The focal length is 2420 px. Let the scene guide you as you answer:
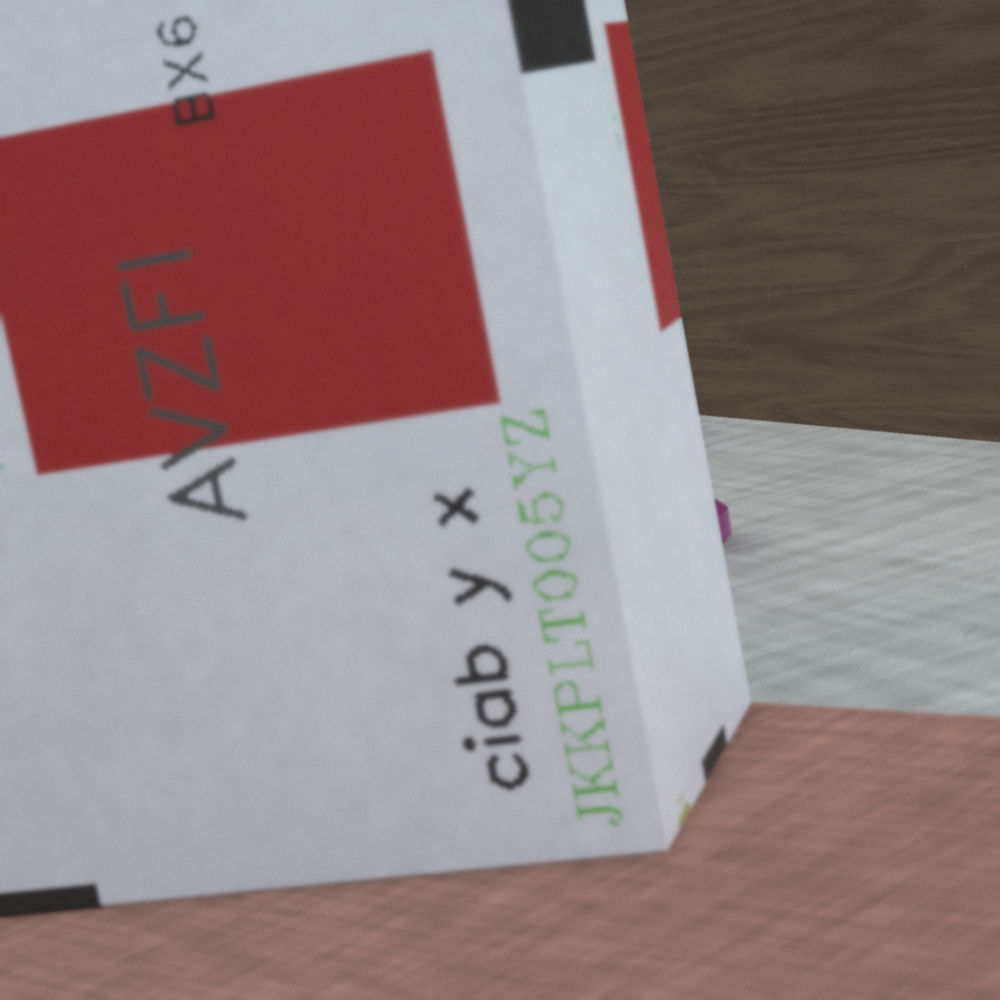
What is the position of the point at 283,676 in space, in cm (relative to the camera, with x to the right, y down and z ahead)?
(-2.8, 2.2, 30.8)

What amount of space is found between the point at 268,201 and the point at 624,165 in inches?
2.23

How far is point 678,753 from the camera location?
0.31 m

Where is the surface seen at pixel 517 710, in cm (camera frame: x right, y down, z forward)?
(0.2, 2.6, 30.0)

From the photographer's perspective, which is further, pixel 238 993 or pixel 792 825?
pixel 792 825

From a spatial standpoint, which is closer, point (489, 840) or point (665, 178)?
point (489, 840)

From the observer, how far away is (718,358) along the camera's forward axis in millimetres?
902

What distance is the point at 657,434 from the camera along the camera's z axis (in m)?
0.33

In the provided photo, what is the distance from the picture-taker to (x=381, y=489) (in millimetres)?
299

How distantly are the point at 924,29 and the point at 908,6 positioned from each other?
10mm

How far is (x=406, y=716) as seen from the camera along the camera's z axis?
0.30 m

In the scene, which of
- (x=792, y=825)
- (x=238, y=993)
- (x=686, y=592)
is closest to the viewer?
(x=238, y=993)

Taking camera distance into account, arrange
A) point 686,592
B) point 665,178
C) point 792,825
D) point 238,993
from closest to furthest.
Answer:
point 238,993, point 792,825, point 686,592, point 665,178

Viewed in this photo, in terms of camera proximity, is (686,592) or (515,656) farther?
(686,592)

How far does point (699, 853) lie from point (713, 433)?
340mm

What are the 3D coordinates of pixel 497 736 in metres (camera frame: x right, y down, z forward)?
(0.000, 0.030, 0.302)

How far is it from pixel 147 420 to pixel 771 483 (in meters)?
0.26

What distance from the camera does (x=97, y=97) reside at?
29.8 cm

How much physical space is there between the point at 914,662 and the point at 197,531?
0.400ft

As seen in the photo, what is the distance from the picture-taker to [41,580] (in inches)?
12.36

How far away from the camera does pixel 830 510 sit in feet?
1.64

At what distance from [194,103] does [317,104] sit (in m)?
0.02

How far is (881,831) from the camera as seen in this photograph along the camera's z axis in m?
0.29
